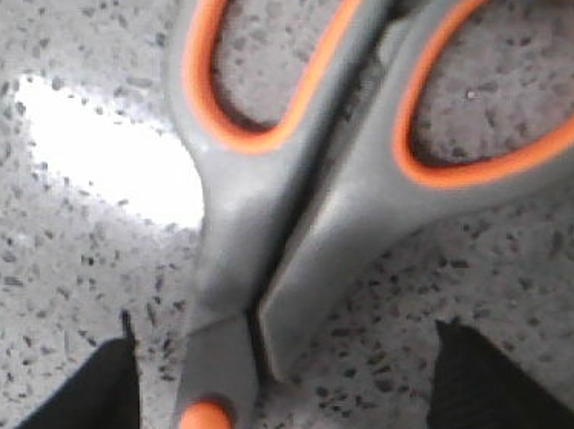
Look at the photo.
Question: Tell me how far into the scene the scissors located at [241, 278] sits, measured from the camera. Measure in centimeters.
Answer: Roughly 13.5 centimeters from the viewpoint.

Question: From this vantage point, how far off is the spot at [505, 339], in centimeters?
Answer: About 14.1 centimeters from the camera.

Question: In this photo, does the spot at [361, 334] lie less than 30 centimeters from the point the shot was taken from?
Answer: Yes.

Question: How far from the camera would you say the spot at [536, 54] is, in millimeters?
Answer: I'd estimate 128 millimeters.

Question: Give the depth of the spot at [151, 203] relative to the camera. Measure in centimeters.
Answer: Roughly 14.2 centimeters.

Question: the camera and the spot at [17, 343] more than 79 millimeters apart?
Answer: Yes.

